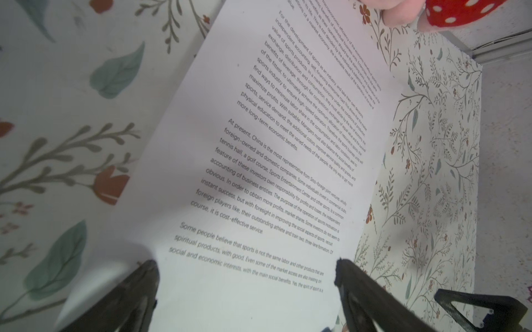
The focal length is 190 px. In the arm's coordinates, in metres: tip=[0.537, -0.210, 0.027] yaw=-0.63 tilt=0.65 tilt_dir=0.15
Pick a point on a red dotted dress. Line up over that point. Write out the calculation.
Red dotted dress: at (460, 11)
Spot straight below the gripper: (227, 248)
Offset right in the picture: about 0.215 m
Offset up in the picture: about 0.183 m
Picture right, in the arm's axes = (cos(yaw), sin(yaw)) = (cos(-0.63), sin(-0.63)) = (0.808, -0.589)
Picture up, in the arm's axes = (-sin(yaw), cos(yaw)) = (0.589, 0.808)
Move = offset right * picture right + offset up * picture up = 0.215 * (0.808, -0.589) + 0.183 * (0.589, 0.808) = (0.282, 0.021) m
New position = tip + move = (0.537, -0.210) + (0.282, 0.021) = (0.819, -0.189) m
Length of the move = sqrt(0.282^2 + 0.021^2) = 0.283 m
Already lined up (within 0.02 m)? 0.283 >= 0.02, so no
